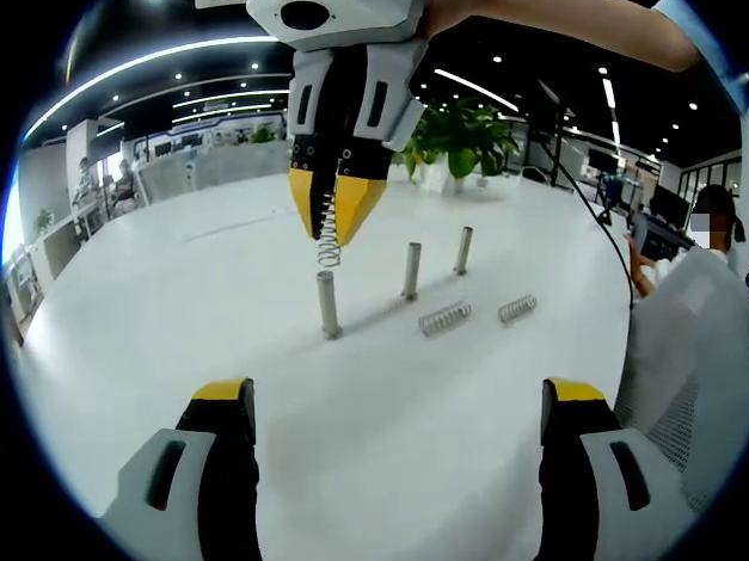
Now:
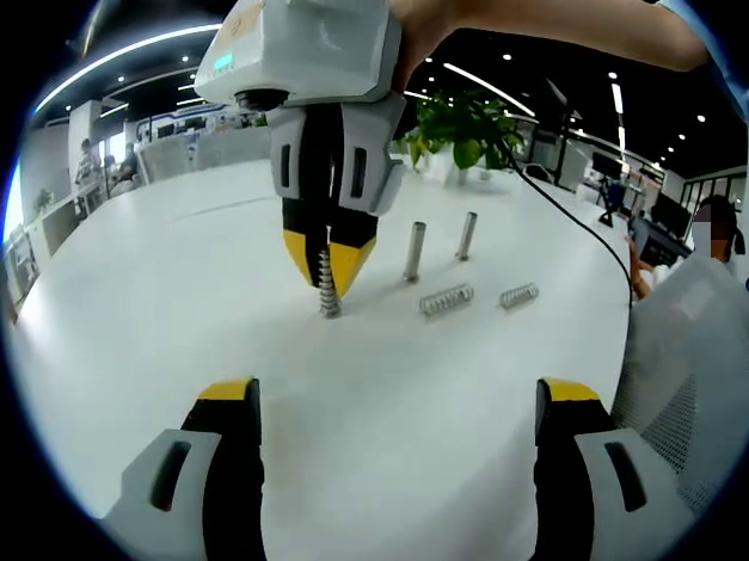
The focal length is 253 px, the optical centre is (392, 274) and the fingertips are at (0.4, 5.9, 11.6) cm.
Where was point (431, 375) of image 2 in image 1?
[431, 393]
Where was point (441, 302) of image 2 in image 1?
[439, 321]
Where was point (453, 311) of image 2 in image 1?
[452, 328]
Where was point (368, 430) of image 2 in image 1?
[369, 447]
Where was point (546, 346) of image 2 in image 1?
[546, 356]
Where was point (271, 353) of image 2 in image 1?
[271, 372]
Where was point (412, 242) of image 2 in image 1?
[409, 262]
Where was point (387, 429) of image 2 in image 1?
[388, 445]
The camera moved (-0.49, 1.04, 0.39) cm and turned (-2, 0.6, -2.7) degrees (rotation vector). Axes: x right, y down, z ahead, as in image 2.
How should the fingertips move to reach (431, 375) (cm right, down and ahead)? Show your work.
In image 1: (431, 393)
Lens distortion: small
Without the rotation = (431, 393) rotated by (2, -0.6, 2.7) degrees = (422, 384)
Parallax in x = 422 − 431 = -9 px, too small to triangulate
Depth ≈ 15.9 cm
Right of the camera ≈ 2.7 cm
Down from the camera ≈ 6.8 cm
From the fingertips = (right, down, depth) − fingertips = (2.7, 6.8, 15.9) − (0.4, 5.9, 11.6) = (2.3, 0.9, 4.3) cm
Would closing now pinch that exact spot? no
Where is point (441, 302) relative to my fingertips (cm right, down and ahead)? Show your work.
In image 1: (439, 321)
Lens distortion: small
Without the rotation = (439, 321) rotated by (2, -0.6, 2.7) degrees = (434, 314)
Parallax in y = 314 − 302 = 12 px
Pixels from centre = 314 − 274 = 40 px
Depth = (focal length × move down − pixels from centre × move ahead) ÷ parallax = (253 × 1.04 − 40 × 0.39) ÷ 12 = (263.12 − 15.6) ÷ 12 = 247.52 ÷ 12 = 20.6 cm
Right of the camera = (x − centre x) × depth ÷ focal length = (441 − 392) × 20.6 ÷ 253 = 4.0 cm
Down from the camera = (y − centre y) × depth ÷ focal length = (302 − 274) × 20.6 ÷ 253 = 2.3 cm
From the fingertips = (right, down, depth) − fingertips = (4.0, 2.3, 20.6) − (0.4, 5.9, 11.6) = (3.6, -3.6, 9.0) cm
Would closing now pinch that exact spot? no
